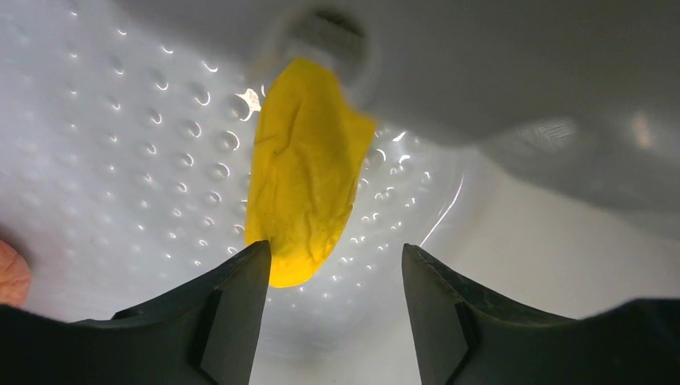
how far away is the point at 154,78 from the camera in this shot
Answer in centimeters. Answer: ~15.4 centimeters
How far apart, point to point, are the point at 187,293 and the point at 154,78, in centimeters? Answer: ~11.4 centimeters
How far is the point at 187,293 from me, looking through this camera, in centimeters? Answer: ~8.3 centimeters
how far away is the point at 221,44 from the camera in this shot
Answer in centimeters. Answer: ~14.7 centimeters
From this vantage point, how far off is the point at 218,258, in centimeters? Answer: ~22.2 centimeters
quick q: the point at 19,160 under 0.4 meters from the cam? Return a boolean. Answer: true
